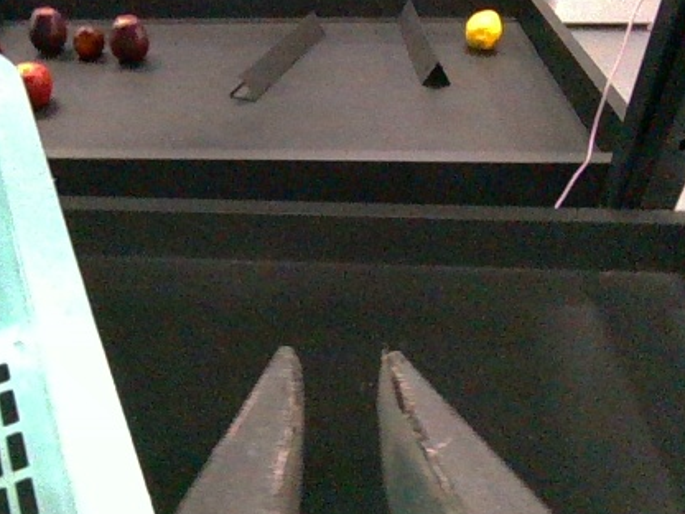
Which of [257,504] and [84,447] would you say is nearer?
[257,504]

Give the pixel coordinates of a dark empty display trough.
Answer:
[496,369]

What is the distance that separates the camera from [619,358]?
0.680 meters

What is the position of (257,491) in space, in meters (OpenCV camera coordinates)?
(-0.009, 0.024, 0.068)

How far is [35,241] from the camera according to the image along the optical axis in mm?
217

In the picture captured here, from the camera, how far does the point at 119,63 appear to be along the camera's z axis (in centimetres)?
120.6

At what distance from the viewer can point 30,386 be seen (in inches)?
14.36

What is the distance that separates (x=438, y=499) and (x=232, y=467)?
23 millimetres

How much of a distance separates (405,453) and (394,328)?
62.0cm

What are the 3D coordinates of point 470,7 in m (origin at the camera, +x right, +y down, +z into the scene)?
(0.271, -0.535, 1.407)

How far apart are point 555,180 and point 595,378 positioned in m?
0.271

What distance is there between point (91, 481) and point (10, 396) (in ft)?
0.804

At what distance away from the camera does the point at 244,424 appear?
0.078 m

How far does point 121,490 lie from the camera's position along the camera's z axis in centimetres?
16.8

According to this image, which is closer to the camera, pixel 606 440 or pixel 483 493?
pixel 483 493

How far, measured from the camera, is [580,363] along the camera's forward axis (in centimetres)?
67.4

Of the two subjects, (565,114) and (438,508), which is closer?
(438,508)

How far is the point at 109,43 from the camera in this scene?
1.201 metres
